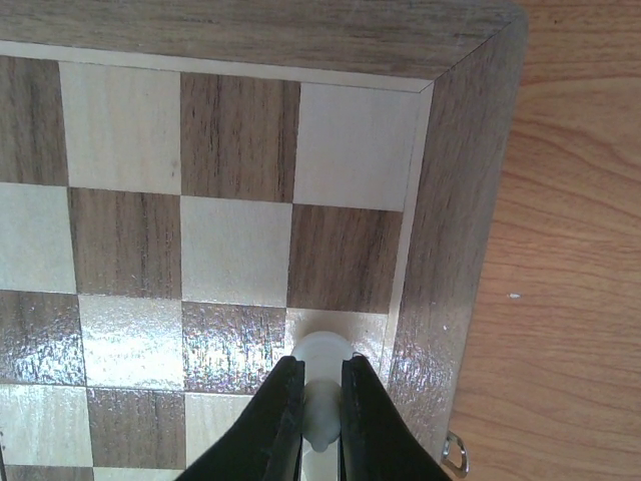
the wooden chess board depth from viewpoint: 4 inches.
